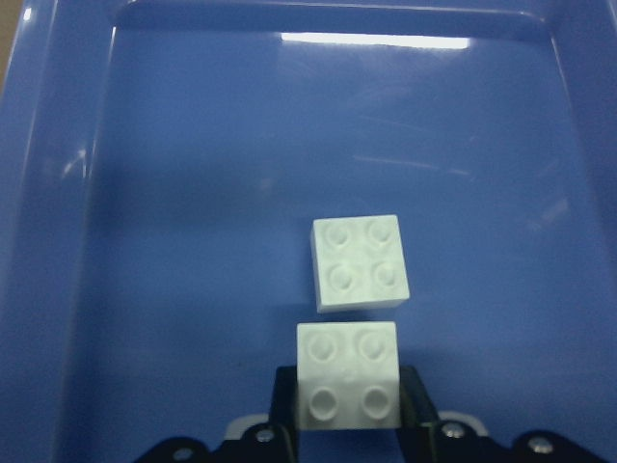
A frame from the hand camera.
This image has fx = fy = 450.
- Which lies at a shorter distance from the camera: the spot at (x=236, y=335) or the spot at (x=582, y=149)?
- The spot at (x=236, y=335).
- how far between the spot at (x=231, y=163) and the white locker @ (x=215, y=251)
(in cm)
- No white locker in this image.
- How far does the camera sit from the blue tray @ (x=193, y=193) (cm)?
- Approximately 18.6cm.
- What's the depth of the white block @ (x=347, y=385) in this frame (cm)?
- Approximately 13.8cm.
